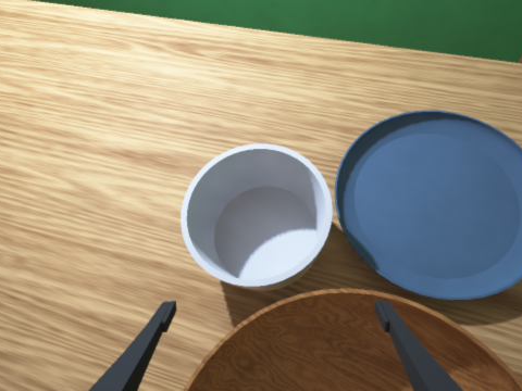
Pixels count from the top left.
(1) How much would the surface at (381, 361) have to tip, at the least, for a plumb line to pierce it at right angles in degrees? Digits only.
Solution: 29
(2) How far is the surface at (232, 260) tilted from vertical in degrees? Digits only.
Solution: 90
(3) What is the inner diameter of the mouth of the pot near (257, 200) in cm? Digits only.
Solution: 9.6
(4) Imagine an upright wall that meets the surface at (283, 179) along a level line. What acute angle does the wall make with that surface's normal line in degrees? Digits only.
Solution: 82
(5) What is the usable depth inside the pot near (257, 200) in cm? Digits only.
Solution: 5.2
